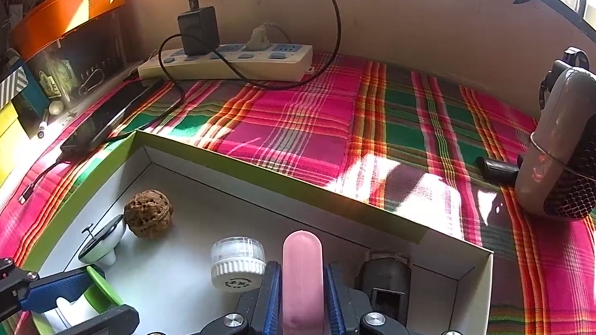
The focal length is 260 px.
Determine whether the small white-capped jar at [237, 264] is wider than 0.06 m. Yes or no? no
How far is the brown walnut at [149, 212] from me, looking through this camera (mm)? The depth is 130 mm.
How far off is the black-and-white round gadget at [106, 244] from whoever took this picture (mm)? Around 113 mm.
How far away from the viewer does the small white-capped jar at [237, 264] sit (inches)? Depth: 4 in.
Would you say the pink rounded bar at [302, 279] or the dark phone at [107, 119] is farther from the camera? The dark phone is farther.
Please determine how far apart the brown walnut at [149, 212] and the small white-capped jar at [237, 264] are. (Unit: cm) roughly 7 cm
